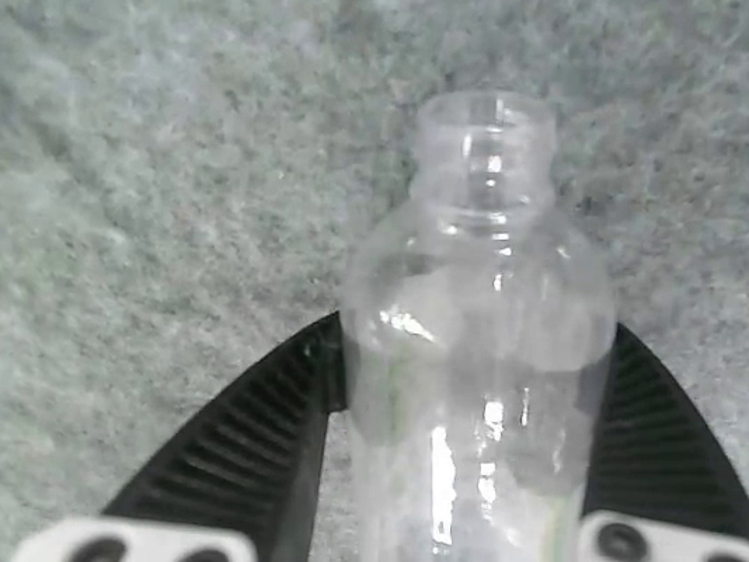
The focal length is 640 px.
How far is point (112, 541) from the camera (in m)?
0.072
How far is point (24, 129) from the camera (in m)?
0.114
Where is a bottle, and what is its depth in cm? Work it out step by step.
Pixel: (480, 321)
Edges: (344, 329), (615, 329)
Span in the image = 615 - 344 = 271 px
Physical span ≈ 5.0 cm
Distance = focal length × physical span / span in the image = 640 × 5.0 / 271 = 11.8 cm
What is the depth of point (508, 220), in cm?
10.6
